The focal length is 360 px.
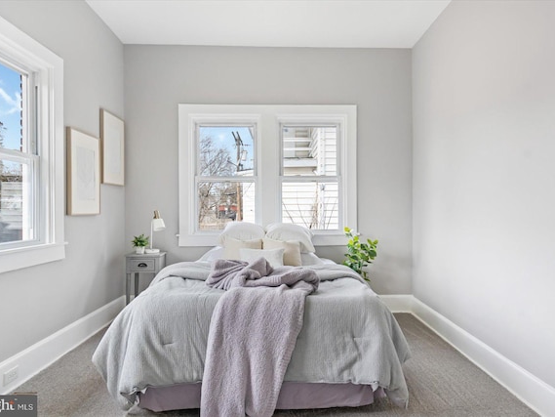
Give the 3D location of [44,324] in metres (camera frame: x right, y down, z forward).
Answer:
(-1.73, 0.86, 2.69)

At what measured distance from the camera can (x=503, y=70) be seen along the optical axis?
2484 mm

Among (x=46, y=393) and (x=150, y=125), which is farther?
(x=150, y=125)

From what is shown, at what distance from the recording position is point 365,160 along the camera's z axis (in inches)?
163

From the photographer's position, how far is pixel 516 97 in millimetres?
2357

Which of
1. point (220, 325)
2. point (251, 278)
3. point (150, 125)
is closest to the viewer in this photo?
point (220, 325)

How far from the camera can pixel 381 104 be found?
4130 millimetres

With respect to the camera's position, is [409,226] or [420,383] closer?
[420,383]

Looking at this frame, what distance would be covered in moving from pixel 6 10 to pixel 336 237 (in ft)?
11.1

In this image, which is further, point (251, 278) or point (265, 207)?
point (265, 207)

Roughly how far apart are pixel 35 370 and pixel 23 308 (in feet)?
1.52

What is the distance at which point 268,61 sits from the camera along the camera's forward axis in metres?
4.07

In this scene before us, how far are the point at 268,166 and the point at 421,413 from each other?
280cm

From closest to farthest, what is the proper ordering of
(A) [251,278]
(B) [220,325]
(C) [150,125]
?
1. (B) [220,325]
2. (A) [251,278]
3. (C) [150,125]

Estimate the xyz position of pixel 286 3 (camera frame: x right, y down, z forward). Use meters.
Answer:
(0.08, -1.83, 3.21)

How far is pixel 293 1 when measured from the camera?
3182 mm

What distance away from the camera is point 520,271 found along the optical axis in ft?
7.60

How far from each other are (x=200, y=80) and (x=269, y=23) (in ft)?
3.31

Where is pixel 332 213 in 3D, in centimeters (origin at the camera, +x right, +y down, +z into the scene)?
(65, 6, 425)

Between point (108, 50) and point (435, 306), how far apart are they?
4.17 metres

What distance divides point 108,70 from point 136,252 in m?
1.88

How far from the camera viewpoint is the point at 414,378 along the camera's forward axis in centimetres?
249

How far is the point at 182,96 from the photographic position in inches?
160
